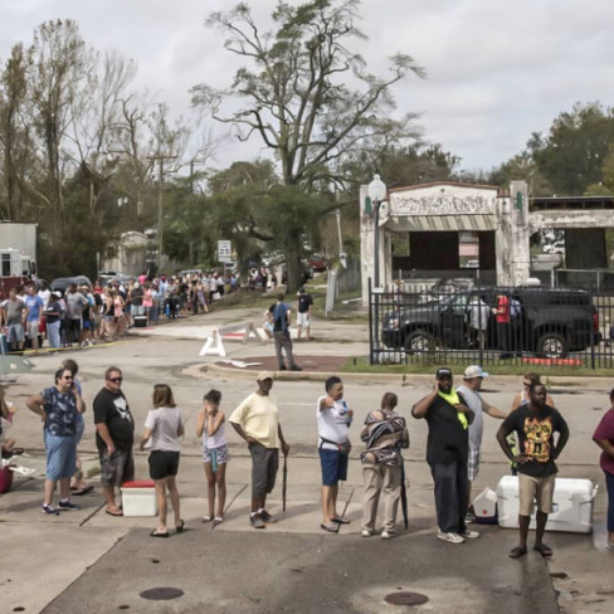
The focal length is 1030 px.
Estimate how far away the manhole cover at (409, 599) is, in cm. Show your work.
Edges: (383, 598), (429, 598)
Real span: about 35.5 cm
Span in the image = 429 - 383 = 46 px
Depth = focal length * real span / span in the image = 1030 * 35.5 / 46 = 794.9 cm
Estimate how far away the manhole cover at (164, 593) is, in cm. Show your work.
Edges: (139, 594), (184, 593)
Real span: about 36.1 cm
Span in the image = sqrt((184 - 139)^2 + (594 - 593)^2) = 45 px
Depth = focal length * real span / span in the image = 1030 * 36.1 / 45 = 826.3 cm
